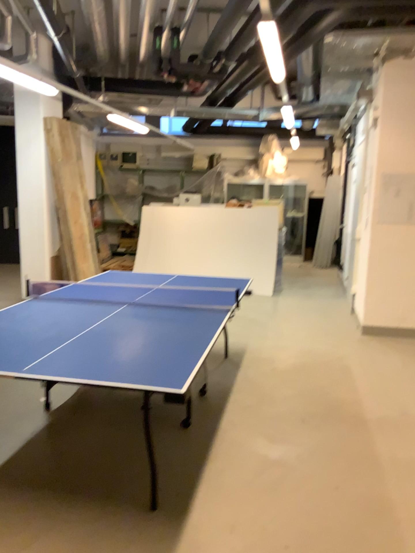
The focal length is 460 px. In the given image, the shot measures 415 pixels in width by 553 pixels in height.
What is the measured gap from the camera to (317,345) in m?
4.89

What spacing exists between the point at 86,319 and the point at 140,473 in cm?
95

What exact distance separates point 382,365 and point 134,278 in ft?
8.30

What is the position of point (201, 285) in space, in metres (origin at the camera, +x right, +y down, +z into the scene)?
(-0.04, 0.11, 3.38)

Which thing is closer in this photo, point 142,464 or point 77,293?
point 142,464

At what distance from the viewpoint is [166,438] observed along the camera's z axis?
9.62 ft

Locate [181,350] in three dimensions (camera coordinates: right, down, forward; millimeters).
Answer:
(-129, 409, 2355)

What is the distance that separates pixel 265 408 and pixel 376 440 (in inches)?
30.9

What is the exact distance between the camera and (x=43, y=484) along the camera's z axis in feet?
8.05

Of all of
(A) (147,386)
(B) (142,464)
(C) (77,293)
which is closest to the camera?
(A) (147,386)

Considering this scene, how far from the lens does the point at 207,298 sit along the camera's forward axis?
124 inches

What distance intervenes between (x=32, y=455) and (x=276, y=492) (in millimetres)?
1426

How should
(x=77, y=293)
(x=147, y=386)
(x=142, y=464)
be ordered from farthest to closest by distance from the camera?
1. (x=77, y=293)
2. (x=142, y=464)
3. (x=147, y=386)

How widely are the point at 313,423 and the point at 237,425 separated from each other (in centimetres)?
53

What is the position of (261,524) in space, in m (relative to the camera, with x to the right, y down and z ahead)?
(0.26, 1.21, 2.17)

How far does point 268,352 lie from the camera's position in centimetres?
463

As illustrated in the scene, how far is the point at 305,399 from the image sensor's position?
140 inches

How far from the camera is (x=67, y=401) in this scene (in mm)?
3396

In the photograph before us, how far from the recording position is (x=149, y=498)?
233cm

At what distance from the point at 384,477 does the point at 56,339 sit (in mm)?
1993

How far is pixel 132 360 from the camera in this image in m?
2.19
